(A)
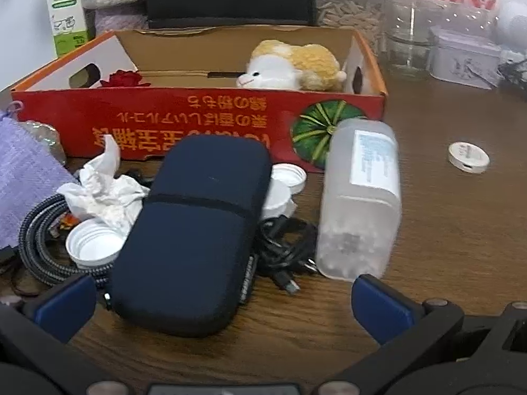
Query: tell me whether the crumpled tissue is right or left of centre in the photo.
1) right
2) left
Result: 2
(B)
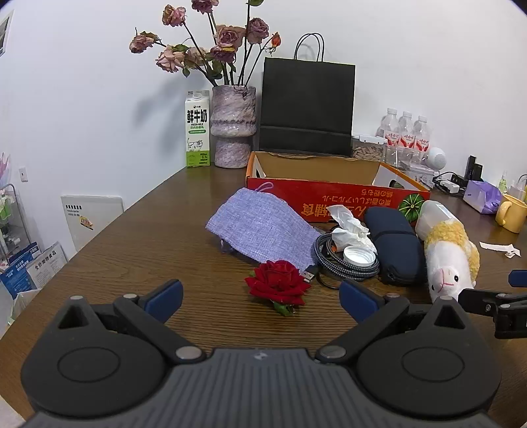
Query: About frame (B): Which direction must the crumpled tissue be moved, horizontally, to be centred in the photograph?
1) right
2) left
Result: 2
